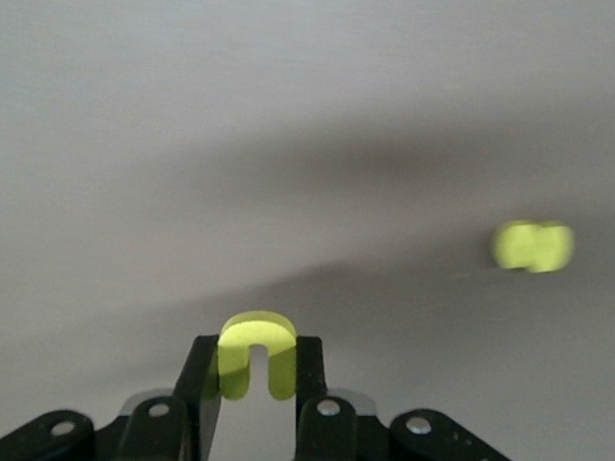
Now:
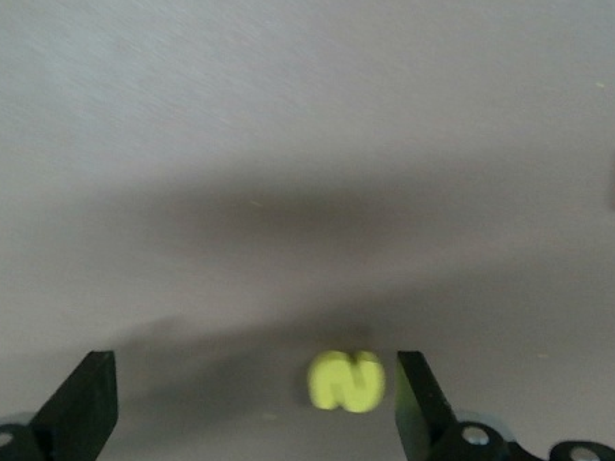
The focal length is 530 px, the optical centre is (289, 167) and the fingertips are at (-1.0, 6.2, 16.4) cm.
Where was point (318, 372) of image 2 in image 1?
[502, 240]
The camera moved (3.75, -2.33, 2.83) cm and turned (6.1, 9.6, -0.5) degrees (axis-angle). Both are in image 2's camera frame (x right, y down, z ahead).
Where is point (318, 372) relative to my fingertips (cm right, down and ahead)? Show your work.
In image 1: (502, 240)
Lens distortion: small
With the camera's turn undone = (502, 240) rotated by (-6.1, -9.6, 0.5) degrees = (407, 295)
Parallax in x = 407 - 318 = 89 px
Pixels from centre = 407 - 289 = 118 px
Depth = (focal length * move right - pixels from centre * move ahead) / parallax = (530 * 3.75 - 118 * 2.83) / 89 = (1987.5 - 333.94) / 89 = 1653.56 / 89 = 18.6 cm
Right of the camera = (x - centre x) * depth / focal length = (318 - 289) * 18.6 / 530 = 1.0 cm
Down from the camera = (y - centre y) * depth / focal length = (372 - 167) * 18.6 / 530 = 7.2 cm
From the fingertips = (right, down, depth) - fingertips = (1.0, 7.2, 18.6) - (-1.0, 6.2, 16.4) = (2.0, 1.0, 2.2) cm
If I closed now, would that point be between the fingertips? no
